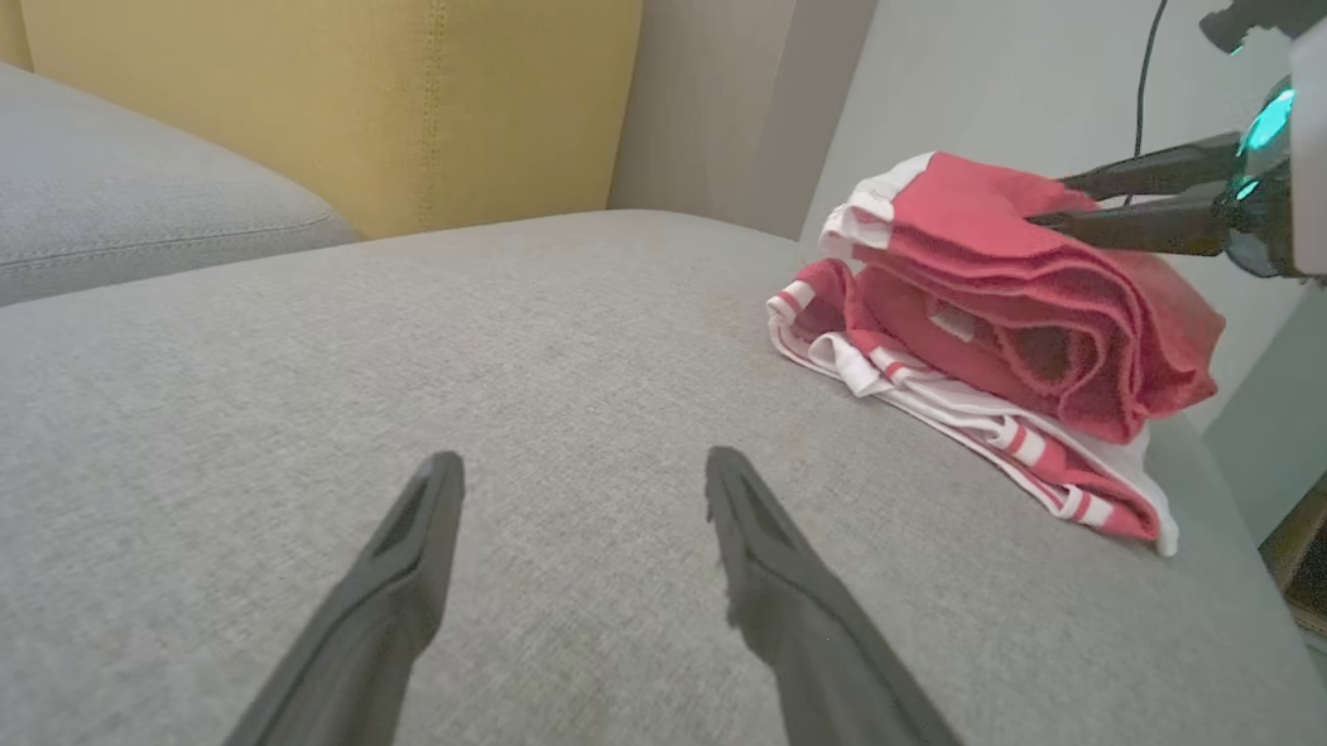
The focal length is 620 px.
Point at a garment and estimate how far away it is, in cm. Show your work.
Pixel: (985, 302)
Edges: (848, 200), (1214, 383)
Size in pixels = √((1214 − 848)² + (383 − 200)²) = 409 px
Real size ≈ 14.2 cm
Depth = focal length × real size / size in pixels = 620 × 14.2 / 409 = 21.5 cm
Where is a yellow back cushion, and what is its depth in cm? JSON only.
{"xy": [341, 59], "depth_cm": 54.4}
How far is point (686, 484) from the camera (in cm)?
17.6
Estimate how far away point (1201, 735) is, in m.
0.142
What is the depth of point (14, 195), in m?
0.376
